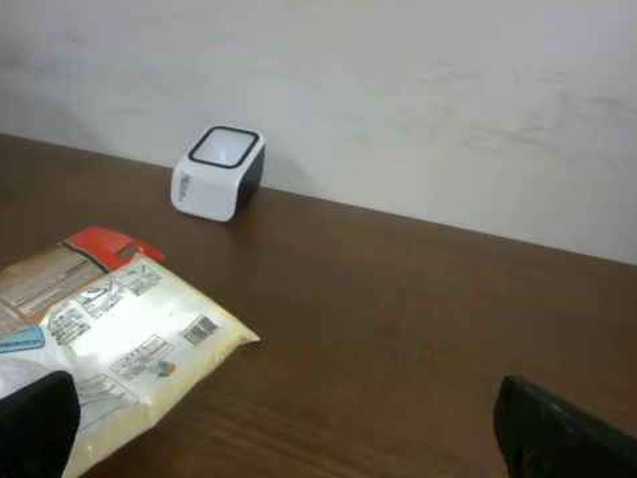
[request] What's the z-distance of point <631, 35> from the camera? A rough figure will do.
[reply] It's 19 in away.
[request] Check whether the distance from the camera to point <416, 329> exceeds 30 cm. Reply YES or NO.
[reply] YES
